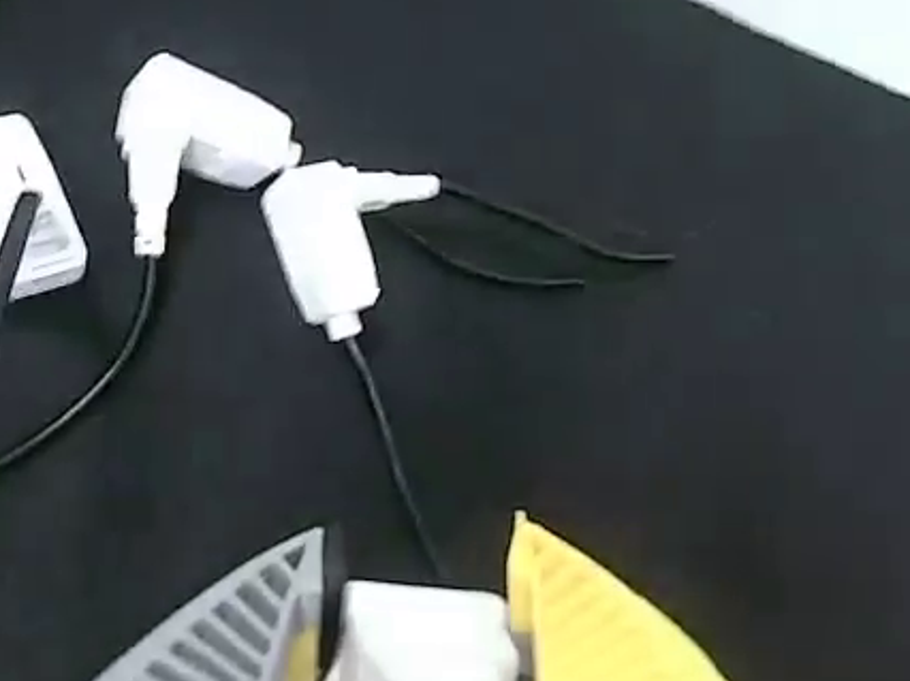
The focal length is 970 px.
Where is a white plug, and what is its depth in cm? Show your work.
Location: (317, 203)
Endpoints: (266, 190), (369, 250)
Size in the image = √((369 − 266)² + (250 − 190)²) = 119 px
True size ≈ 4.0 cm
Distance = focal length × true size ÷ size in the image = 970 × 4.0 ÷ 119 = 32.6 cm
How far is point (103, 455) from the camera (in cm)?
29.9
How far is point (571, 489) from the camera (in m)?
0.373
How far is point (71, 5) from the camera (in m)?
0.324
